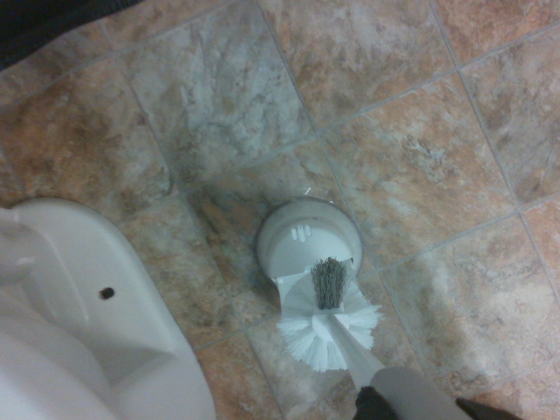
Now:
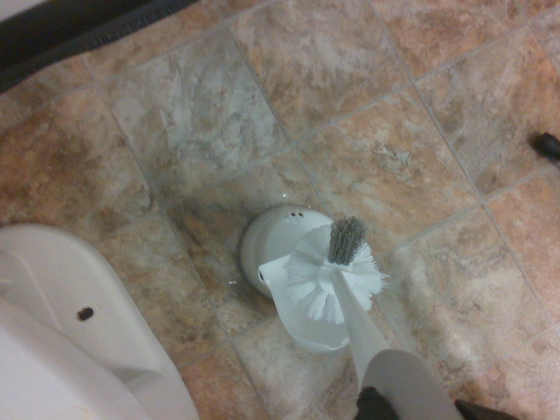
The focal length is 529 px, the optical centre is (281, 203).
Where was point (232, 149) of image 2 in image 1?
[254, 134]
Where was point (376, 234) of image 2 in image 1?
[399, 237]
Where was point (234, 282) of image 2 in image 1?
[250, 273]
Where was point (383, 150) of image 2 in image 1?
[416, 146]
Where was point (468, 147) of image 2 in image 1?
[513, 147]
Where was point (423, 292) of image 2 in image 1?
[442, 300]
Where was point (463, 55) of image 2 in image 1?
[519, 39]
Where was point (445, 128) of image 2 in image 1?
[489, 124]
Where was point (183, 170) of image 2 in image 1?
[203, 154]
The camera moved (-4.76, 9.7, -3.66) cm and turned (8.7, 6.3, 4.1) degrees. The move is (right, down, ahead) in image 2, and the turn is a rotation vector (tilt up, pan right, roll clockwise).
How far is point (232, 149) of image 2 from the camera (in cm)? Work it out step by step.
In image 1: (254, 134)
Lens distortion: small
Corrected for the turn = (254, 134) rotated by (-8.7, -6.3, -4.1) degrees = (193, 219)
Parallax in y = 219 - 149 = 70 px
Pixels from centre = 219 - 203 = 16 px
Depth = (focal length · move down - pixels from centre · move ahead) / parallax = (529 · 9.7 - 16 · (-3.66)) / 70 = (5131.3 - (-58.56)) / 70 = 5189.86 / 70 = 74.1 cm
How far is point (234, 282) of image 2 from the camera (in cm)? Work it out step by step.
In image 1: (250, 273)
Lens distortion: small
Corrected for the turn = (250, 273) rotated by (-8.7, -6.3, -4.1) degrees = (197, 363)
Parallax in y = 363 - 282 = 81 px
Pixels from centre = 363 - 203 = 160 px
Depth = (focal length · move down - pixels from centre · move ahead) / parallax = (529 · 9.7 - 160 · (-3.66)) / 81 = (5131.3 - (-585.6)) / 81 = 5716.9 / 81 = 70.6 cm
